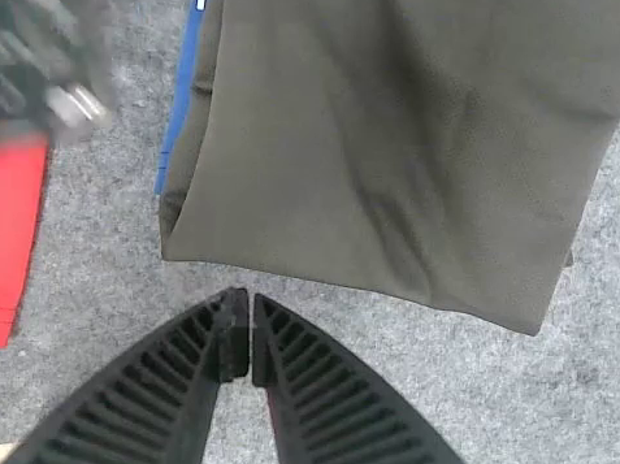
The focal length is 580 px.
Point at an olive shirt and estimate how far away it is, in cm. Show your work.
Position in the image: (423, 95)
Edges: (201, 35), (618, 121)
Span in the image = √((618 − 201)² + (121 − 35)²) = 426 px
Physical span ≈ 14.3 cm
Distance = focal length × physical span ÷ span in the image = 580 × 14.3 ÷ 426 = 19.5 cm
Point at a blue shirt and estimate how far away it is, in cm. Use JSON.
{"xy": [187, 79], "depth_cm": 22.8}
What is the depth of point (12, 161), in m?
0.247
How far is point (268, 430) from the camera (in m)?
0.287
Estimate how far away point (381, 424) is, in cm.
9.1
